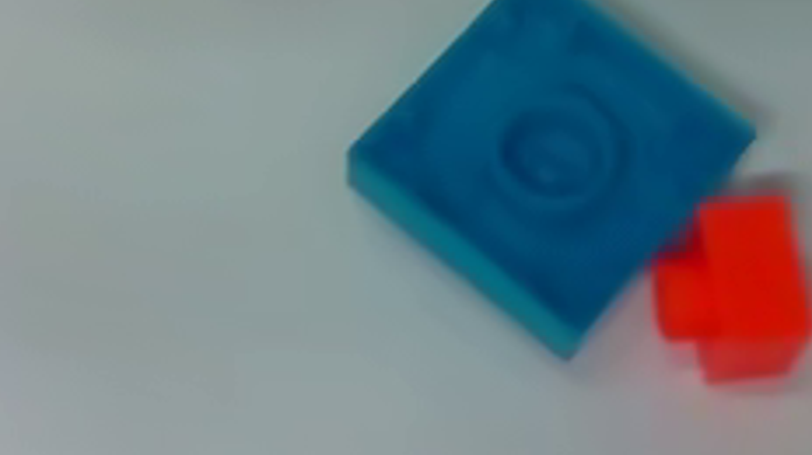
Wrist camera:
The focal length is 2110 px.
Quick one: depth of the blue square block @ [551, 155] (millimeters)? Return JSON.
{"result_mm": 223}
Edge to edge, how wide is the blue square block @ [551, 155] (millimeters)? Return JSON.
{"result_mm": 31}
